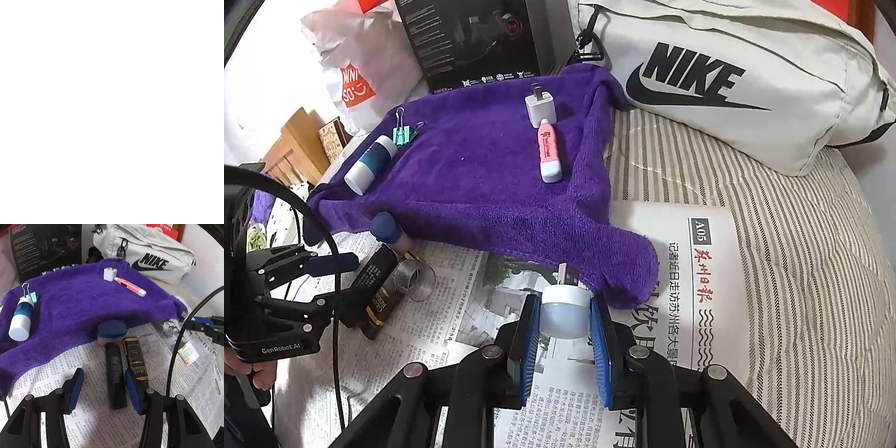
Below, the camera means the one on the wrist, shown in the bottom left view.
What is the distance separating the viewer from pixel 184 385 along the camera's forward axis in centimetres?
12.0

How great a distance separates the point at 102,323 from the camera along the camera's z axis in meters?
0.122

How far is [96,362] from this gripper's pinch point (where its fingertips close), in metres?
0.015

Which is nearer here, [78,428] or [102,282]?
[78,428]

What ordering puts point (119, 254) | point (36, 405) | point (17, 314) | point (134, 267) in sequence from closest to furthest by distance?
1. point (36, 405)
2. point (17, 314)
3. point (119, 254)
4. point (134, 267)

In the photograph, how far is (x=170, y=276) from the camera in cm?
28.6

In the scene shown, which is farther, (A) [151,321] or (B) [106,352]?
(A) [151,321]

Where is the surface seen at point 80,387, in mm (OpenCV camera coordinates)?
(-32, 52, 93)

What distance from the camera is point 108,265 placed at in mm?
253

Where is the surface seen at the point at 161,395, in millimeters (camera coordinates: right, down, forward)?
(41, 46, 67)

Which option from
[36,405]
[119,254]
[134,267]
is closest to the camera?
[36,405]

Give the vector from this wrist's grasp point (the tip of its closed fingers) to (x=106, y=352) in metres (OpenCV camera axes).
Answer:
(0.002, -0.024, 0.004)

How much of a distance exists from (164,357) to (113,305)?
123mm

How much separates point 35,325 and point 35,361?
2.79 inches

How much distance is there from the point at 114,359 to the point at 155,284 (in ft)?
0.641

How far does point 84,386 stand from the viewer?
4.41 inches

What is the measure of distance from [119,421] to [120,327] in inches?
4.41

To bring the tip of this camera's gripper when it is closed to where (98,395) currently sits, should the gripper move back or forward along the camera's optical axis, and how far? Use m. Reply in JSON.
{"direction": "back", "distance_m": 0.020}

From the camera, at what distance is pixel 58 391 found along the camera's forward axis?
6.7cm

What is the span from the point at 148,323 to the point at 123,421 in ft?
0.516

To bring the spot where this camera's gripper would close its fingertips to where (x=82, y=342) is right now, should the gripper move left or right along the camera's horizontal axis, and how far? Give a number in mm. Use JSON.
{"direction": "left", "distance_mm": 29}

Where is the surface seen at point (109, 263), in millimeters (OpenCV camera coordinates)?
(-4, -208, 252)

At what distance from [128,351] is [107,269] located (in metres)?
0.212

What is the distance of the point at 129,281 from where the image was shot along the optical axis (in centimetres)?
25.3

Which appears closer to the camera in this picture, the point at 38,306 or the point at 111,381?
the point at 111,381

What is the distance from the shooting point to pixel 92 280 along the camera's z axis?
0.773ft

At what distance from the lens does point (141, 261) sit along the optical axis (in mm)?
254
